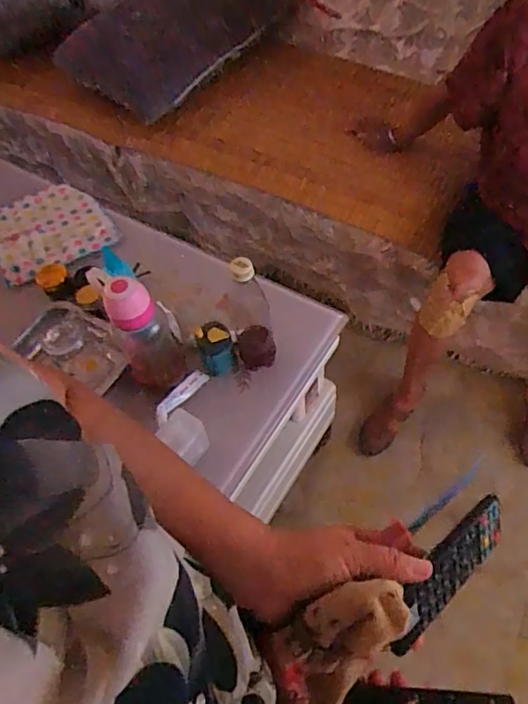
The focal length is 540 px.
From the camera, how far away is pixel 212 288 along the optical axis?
1059 mm

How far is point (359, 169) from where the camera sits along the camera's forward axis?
4.555 feet

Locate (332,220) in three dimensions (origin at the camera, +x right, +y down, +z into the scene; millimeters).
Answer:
(174, -328, 1340)

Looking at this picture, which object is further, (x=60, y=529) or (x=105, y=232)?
(x=105, y=232)

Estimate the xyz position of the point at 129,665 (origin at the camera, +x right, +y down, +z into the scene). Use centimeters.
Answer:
(-5.2, 12.2, 21.4)

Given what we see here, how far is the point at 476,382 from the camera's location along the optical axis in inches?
55.83

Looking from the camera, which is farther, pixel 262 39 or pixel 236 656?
pixel 262 39

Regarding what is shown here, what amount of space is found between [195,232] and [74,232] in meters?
0.514

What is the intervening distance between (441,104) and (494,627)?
1.237 metres

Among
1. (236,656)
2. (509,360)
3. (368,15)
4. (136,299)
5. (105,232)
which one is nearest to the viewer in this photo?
(236,656)

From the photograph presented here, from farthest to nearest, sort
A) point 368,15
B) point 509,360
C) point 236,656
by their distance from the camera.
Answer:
point 368,15 > point 509,360 > point 236,656

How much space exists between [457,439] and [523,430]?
17.2 centimetres

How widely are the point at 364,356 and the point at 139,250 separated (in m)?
0.713

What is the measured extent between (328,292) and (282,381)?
65.5 cm

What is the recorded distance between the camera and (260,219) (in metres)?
1.478

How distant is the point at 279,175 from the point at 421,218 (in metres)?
0.374

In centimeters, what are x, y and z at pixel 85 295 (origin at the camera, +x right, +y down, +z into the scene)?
(-31.1, -9.9, 98.1)

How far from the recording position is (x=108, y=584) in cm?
22.1

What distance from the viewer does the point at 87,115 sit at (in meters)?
1.611

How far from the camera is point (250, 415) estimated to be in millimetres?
931

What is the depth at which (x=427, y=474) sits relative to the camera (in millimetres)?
1372

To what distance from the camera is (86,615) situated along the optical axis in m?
0.218

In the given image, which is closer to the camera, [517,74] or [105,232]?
[517,74]
